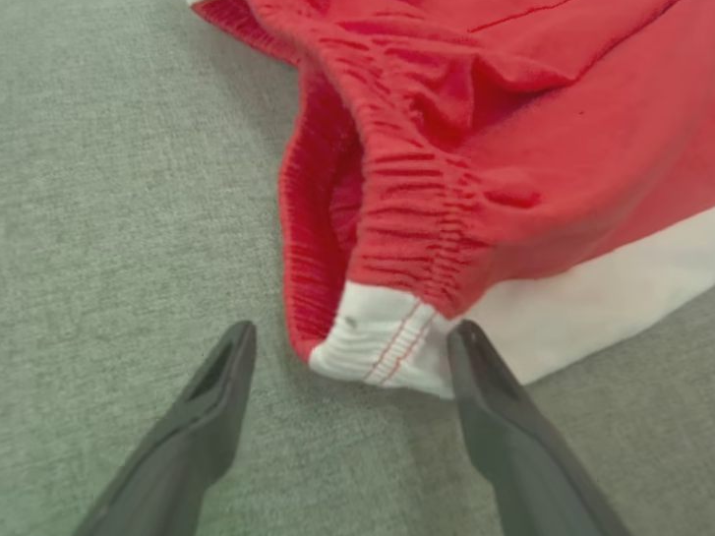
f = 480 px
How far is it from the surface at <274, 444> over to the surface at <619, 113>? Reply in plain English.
The distance of the surface at <274, 444> from the surface at <619, 113> is about 13.7 cm.
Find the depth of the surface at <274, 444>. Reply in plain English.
The camera sees the surface at <274, 444> at a depth of 10.0 cm.
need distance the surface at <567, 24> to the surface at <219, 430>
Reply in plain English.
The surface at <219, 430> lies at a distance from the surface at <567, 24> of about 17.2 cm.
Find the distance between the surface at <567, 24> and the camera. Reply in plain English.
The photo places the surface at <567, 24> at a depth of 17.0 cm.
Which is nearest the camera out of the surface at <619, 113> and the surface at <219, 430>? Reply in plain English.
Between the surface at <619, 113> and the surface at <219, 430>, the one closer to the camera is the surface at <219, 430>.
